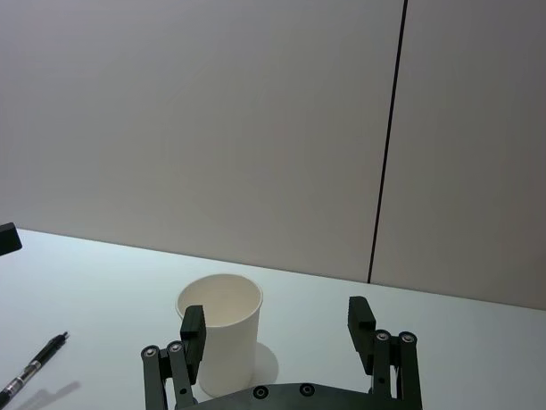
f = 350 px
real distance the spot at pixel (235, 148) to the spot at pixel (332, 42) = 8.0 inches
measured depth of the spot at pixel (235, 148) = 21.2 inches
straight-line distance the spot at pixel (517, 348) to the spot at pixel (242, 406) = 19.4 inches
